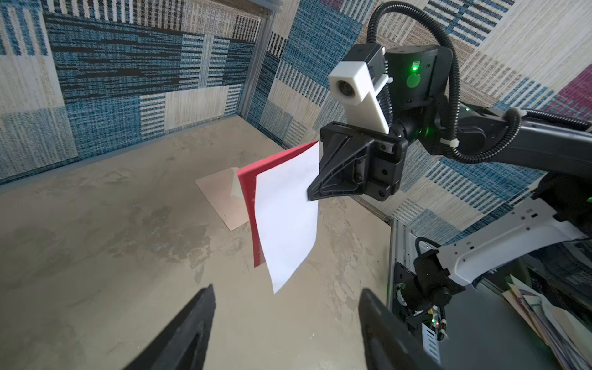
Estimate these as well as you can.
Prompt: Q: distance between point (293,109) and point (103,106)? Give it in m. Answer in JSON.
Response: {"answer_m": 0.566}

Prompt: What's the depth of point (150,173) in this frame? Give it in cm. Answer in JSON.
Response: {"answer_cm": 47.7}

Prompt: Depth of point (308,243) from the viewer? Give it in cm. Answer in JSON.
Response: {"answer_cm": 23.9}

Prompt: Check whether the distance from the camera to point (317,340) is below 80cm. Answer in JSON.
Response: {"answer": true}

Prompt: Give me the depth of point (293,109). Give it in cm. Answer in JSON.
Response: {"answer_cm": 80.6}

